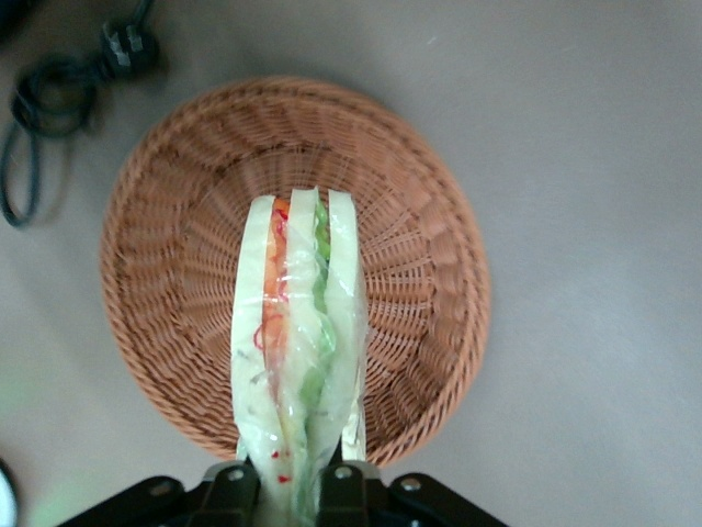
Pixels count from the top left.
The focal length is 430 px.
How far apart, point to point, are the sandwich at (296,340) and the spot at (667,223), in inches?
11.4 inches
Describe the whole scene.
A wrapped sandwich with white bread and red and green fillings is seen above a woven brown basket on a plain grey surface. Black gripper parts reach in from the bottom edge, and a dark cable with a plug lies at the upper left.
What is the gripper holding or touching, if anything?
It is holding the lower end of a sandwich in clear wrapping.
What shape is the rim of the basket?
Round
